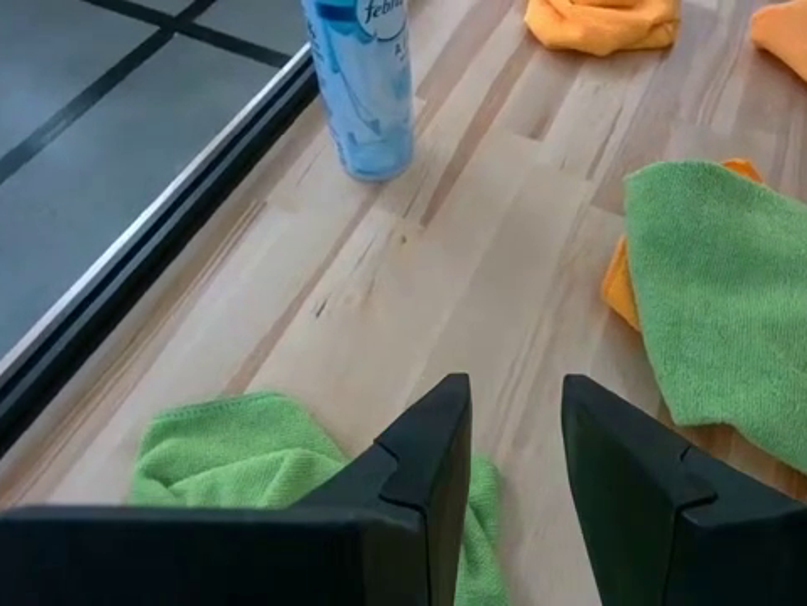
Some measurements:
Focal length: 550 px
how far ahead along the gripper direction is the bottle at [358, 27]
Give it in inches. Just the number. 9.0
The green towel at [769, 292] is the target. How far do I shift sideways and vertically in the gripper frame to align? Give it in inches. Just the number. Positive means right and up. [6.0, -1.5]
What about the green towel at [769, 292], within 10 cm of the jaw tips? nope
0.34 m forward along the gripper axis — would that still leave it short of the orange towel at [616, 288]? nope
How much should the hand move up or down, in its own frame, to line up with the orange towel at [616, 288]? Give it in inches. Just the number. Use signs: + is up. -1.9
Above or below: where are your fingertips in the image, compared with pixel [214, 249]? below
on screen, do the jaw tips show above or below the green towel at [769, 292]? below
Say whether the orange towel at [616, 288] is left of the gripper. nope
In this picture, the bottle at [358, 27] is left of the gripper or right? left
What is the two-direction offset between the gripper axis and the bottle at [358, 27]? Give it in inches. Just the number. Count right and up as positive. [-2.9, 3.8]
